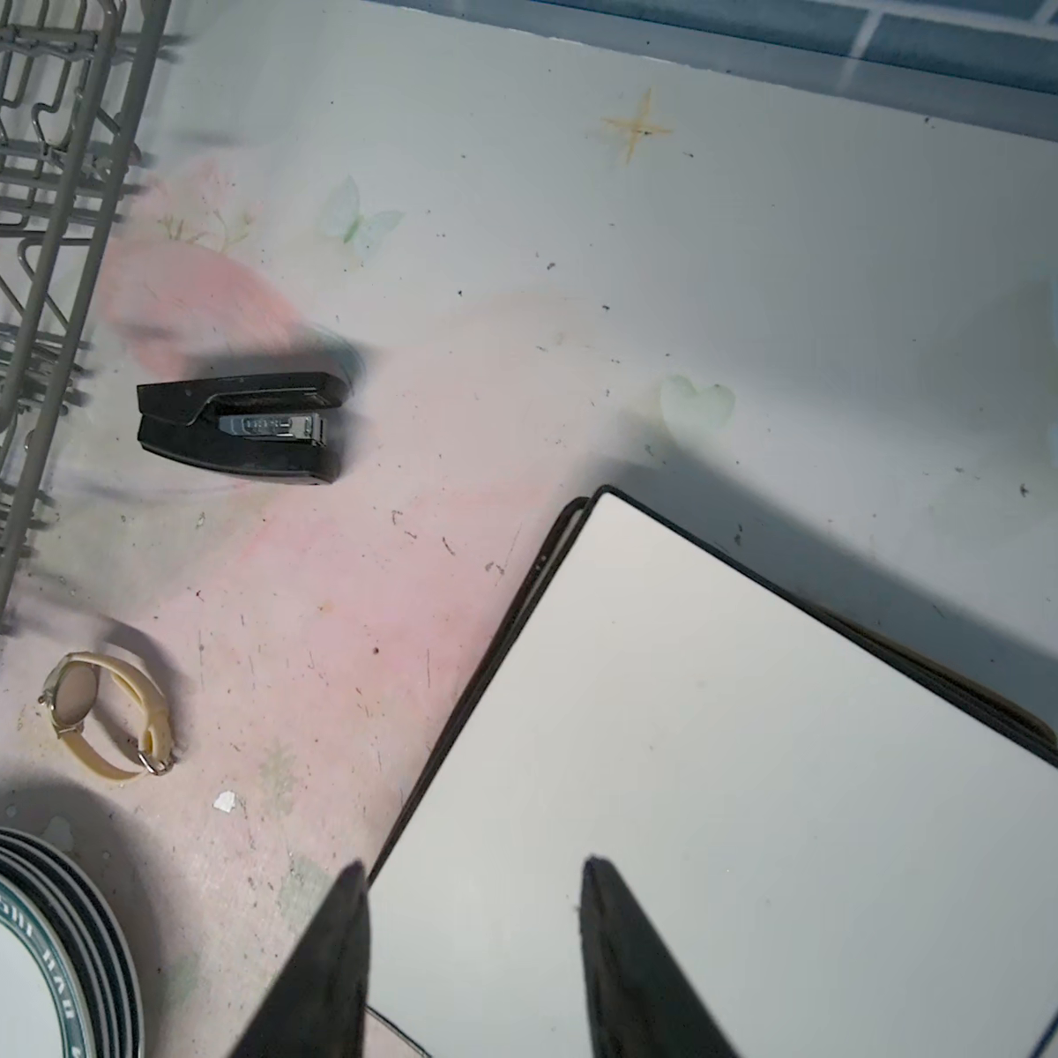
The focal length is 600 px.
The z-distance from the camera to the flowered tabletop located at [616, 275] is 289 millimetres.
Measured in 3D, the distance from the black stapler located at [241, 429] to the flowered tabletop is 197 millimetres.
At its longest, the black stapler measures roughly 96 millimetres.
